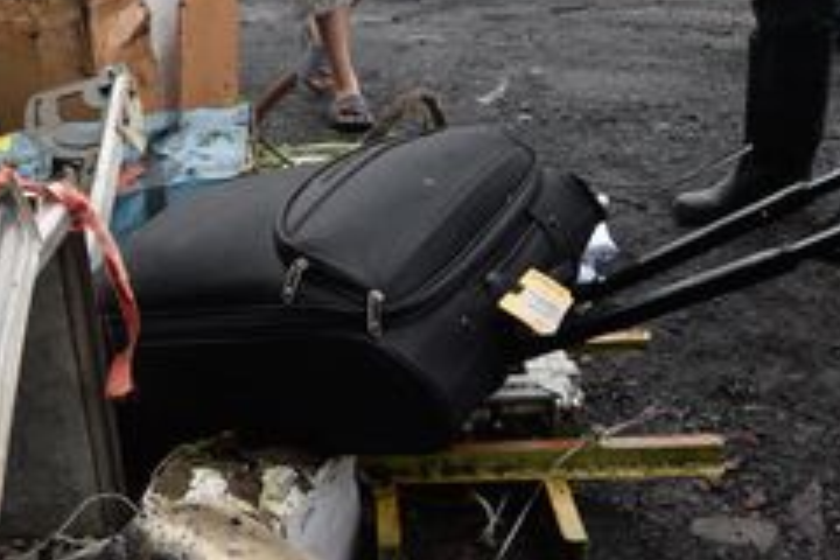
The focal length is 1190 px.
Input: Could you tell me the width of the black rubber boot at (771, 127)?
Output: around 0.10 m
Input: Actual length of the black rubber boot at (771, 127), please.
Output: around 0.30 m
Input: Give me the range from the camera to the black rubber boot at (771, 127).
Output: around 1.59 m
